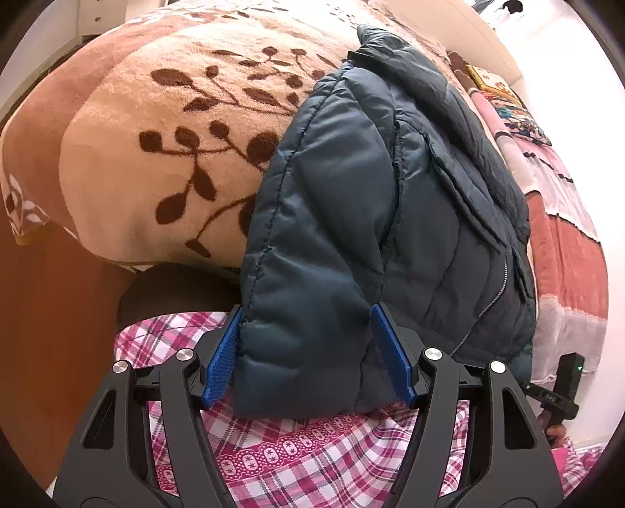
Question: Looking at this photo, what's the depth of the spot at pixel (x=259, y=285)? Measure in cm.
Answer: 10.9 centimeters

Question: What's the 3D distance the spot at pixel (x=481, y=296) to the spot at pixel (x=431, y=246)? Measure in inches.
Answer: 3.5 inches

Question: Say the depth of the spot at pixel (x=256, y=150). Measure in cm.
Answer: 13.9 centimeters

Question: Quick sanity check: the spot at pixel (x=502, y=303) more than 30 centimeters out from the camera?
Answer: no

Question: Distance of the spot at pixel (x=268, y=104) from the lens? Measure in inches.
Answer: 5.9 inches

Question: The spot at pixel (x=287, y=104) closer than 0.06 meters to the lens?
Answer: no

